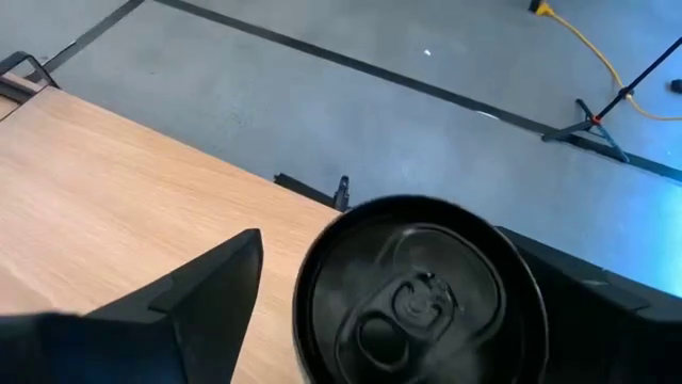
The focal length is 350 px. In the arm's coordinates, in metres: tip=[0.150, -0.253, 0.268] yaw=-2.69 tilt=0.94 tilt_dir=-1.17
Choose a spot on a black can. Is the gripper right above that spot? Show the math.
Black can: pixel (420, 307)
Spot straight below the gripper: (375, 251)
Gap right in the image: about 0.006 m
Gap up in the image: about -0.024 m
Image right, in the arm's axes = (cos(yaw), sin(yaw)) = (cos(-2.69), sin(-2.69)) = (-0.900, -0.436)
Image up, in the arm's axes = (-sin(yaw), cos(yaw)) = (0.436, -0.900)
Move = gap right * image right + gap up * image up = 0.006 * (-0.900, -0.436) + (-0.024) * (0.436, -0.900) = (-0.016, 0.019) m
Target = tip + move = (0.150, -0.253) + (-0.016, 0.019) = (0.134, -0.234) m
Length of the move = sqrt((-0.016)^2 + 0.019^2) = 0.025 m
Lined up (within 0.02 m)? 0.025 >= 0.02, so no
